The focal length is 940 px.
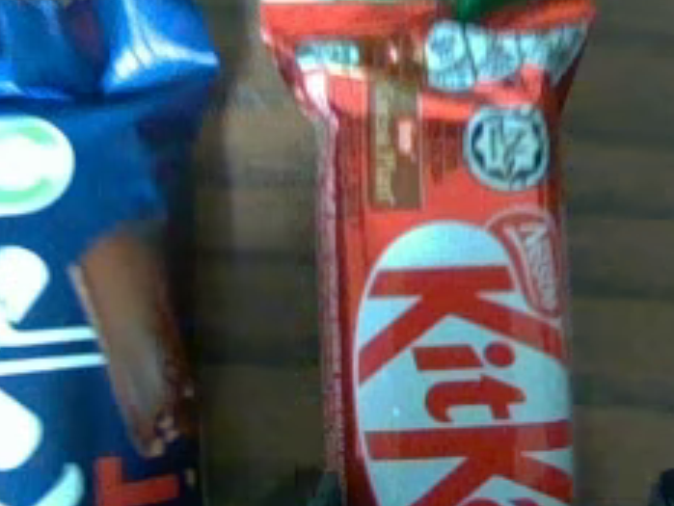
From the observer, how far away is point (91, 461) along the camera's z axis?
97mm

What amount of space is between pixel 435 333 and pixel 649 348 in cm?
3.5

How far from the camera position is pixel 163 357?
10.3 centimetres

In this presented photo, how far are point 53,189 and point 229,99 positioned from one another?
0.03m

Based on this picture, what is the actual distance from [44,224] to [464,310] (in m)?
0.04

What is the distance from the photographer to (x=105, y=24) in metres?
0.11

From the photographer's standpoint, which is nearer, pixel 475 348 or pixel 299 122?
pixel 475 348

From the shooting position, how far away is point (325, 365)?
0.355ft

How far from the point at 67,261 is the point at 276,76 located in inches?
1.43

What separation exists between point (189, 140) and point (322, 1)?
2.2 centimetres

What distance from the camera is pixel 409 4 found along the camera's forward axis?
0.11m

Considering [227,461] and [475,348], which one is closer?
[475,348]

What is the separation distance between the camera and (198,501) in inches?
4.19

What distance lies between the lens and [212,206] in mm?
119

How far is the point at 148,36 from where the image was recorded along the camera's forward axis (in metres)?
0.11

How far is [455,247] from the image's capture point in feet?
0.31

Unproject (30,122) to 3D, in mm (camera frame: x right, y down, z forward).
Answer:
(-31, -14, 102)

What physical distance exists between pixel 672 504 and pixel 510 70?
48mm

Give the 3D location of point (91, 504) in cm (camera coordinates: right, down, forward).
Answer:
(-2.3, 2.4, 9.6)

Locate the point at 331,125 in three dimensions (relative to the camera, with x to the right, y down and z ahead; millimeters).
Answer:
(0, -14, 102)
